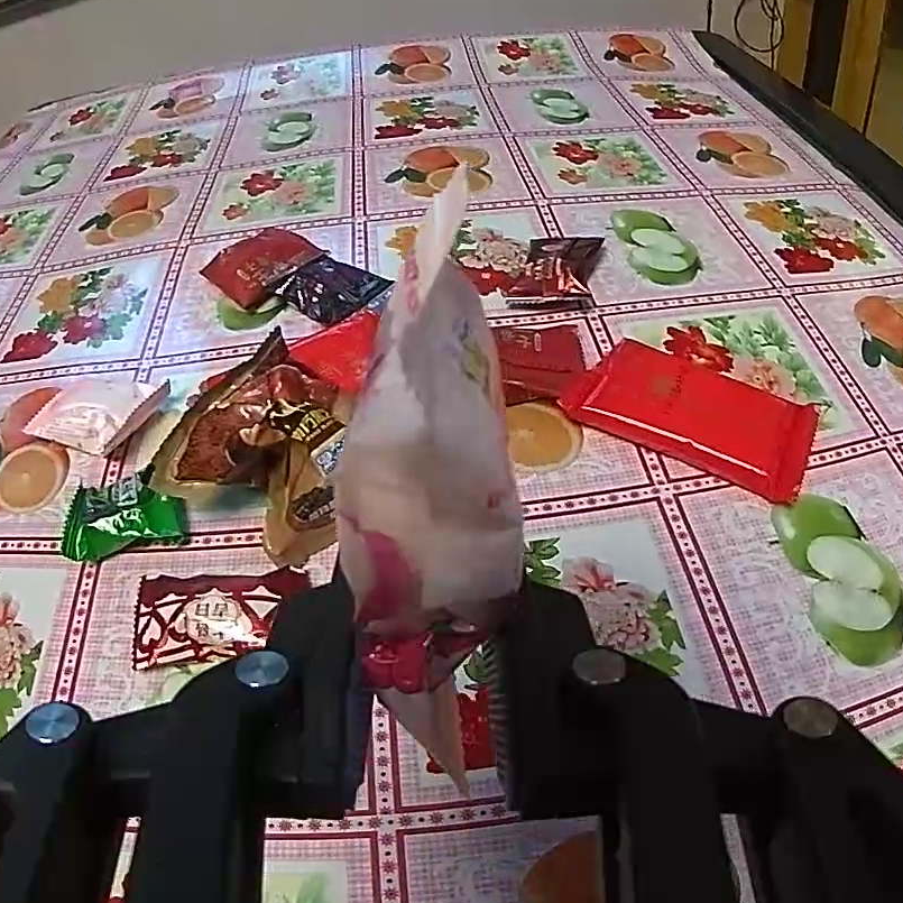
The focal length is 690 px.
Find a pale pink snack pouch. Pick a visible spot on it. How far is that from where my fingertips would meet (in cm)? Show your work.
Where the fingertips would meet: pixel (427, 533), depth ≈ 13.1 cm
Pale pink snack pouch: pixel (430, 453), depth ≈ 7.8 cm
Ahead = object depth - fingertip depth = 7.8 - 13.1 = -5.3 cm
Right of the fingertips ≈ 0.0 cm
Down from the fingertips ≈ -2.3 cm
Total distance = √(ahead² + right² + down²) = √((-5.3)² + 0.0² + (-2.3)²) = 5.8 cm
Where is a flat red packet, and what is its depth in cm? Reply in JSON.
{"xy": [693, 414], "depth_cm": 29.0}
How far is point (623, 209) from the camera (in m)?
0.45
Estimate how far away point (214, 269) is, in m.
0.40
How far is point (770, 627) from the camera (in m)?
0.22
